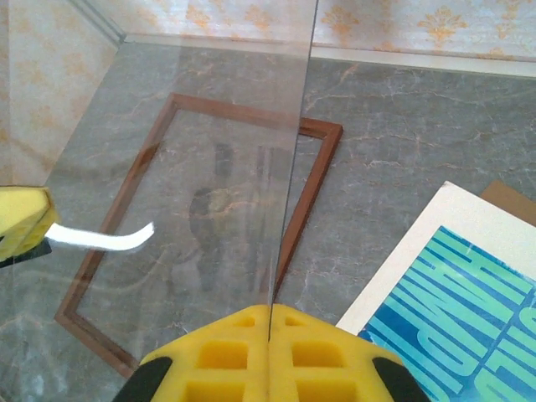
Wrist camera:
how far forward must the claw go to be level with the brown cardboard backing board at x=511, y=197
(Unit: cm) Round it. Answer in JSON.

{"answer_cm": 26}

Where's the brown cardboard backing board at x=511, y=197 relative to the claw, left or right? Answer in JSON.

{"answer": "right"}

